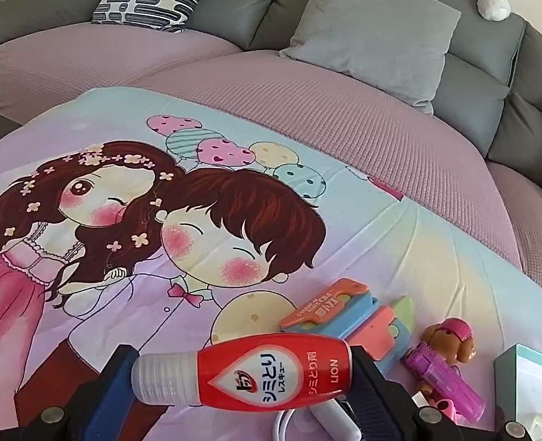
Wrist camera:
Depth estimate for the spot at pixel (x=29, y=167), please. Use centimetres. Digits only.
26.0
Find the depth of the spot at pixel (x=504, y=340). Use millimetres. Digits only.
254
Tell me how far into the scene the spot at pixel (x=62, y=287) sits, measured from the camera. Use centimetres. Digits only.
19.1
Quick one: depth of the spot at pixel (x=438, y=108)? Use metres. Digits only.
0.775
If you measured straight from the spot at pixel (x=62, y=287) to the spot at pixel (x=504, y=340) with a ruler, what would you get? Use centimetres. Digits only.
40.4
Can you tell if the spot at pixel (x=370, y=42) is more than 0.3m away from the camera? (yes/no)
Yes
